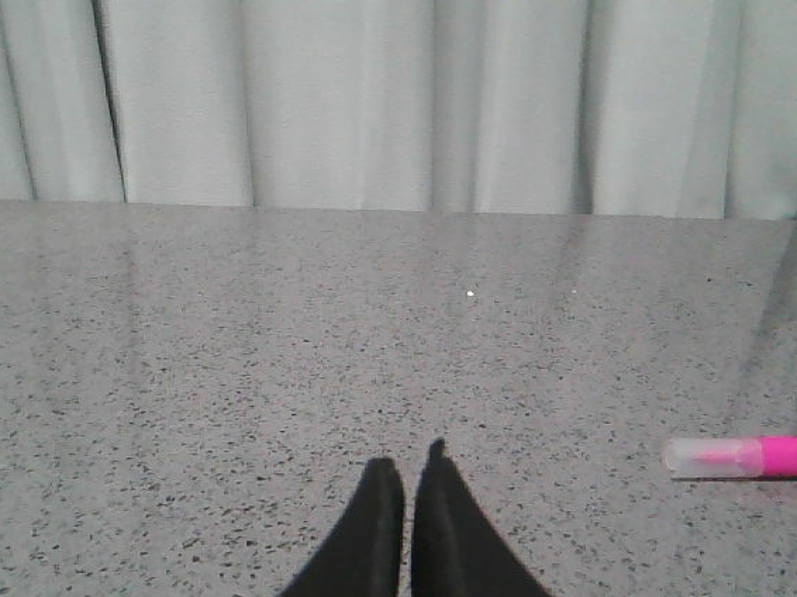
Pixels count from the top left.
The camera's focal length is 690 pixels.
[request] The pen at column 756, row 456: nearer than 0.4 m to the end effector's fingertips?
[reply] Yes.
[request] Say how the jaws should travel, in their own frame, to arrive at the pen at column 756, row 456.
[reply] 0.136 m right; 0.077 m down; 0.136 m forward.
